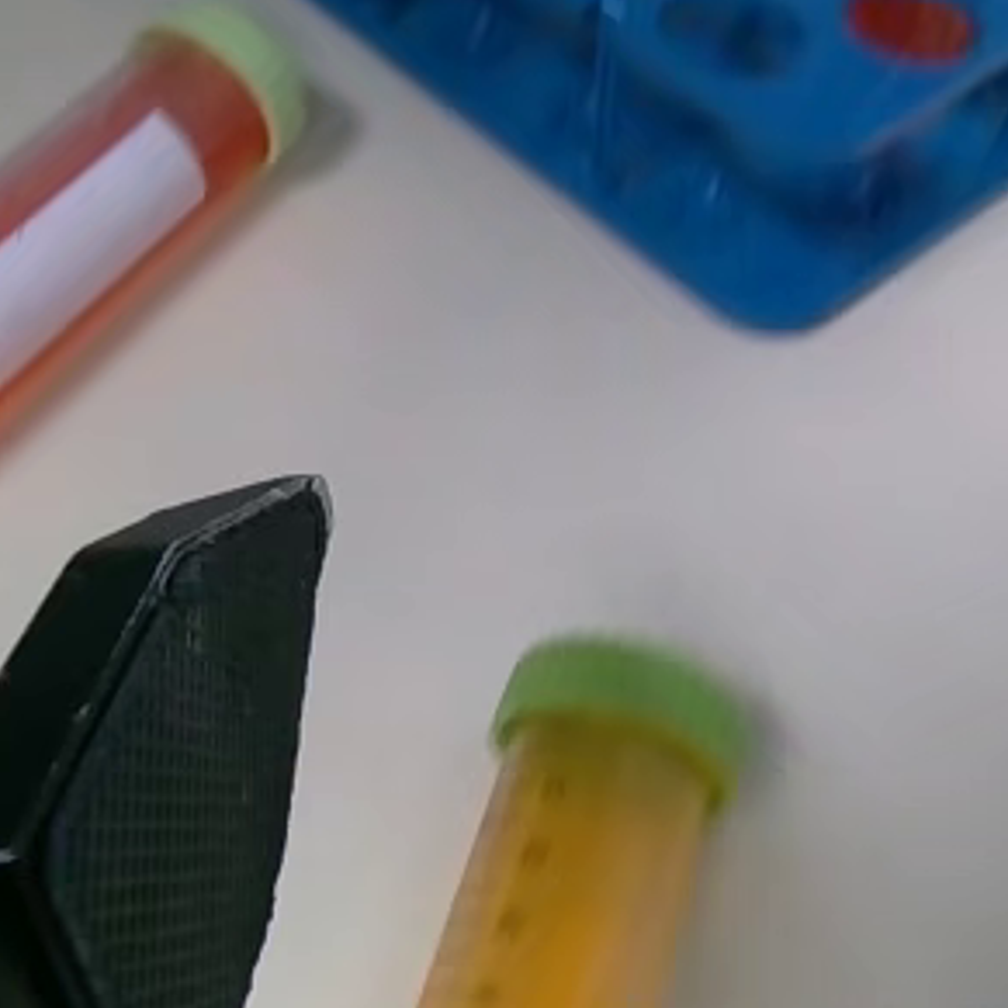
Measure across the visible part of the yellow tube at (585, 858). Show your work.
Actual size ≈ 2.9 cm
Edges: (478, 828), (692, 888)
Apparent size = √((692 - 478)² + (888 - 828)²) = 222 px
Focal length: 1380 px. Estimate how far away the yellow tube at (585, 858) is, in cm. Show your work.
Distance = focal length × actual size / apparent size = 1380 × 2.9 / 222 = 18.0 cm
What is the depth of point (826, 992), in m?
0.192
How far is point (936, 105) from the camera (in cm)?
24.8
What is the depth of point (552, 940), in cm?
16.9
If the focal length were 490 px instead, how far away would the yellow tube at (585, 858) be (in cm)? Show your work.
Distance = focal length × actual size / apparent size = 490 × 2.9 / 222 = 6.4 cm
